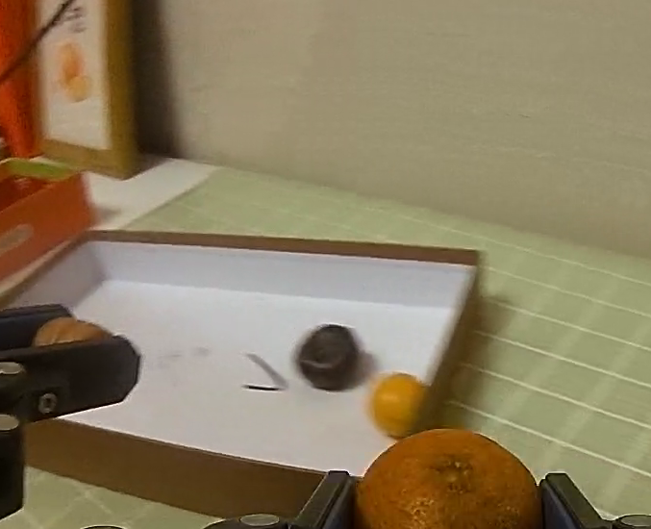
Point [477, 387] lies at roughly 409mm from the camera.
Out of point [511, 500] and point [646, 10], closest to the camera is point [511, 500].
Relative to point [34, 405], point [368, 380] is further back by 261mm.
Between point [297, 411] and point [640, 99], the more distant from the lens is point [640, 99].
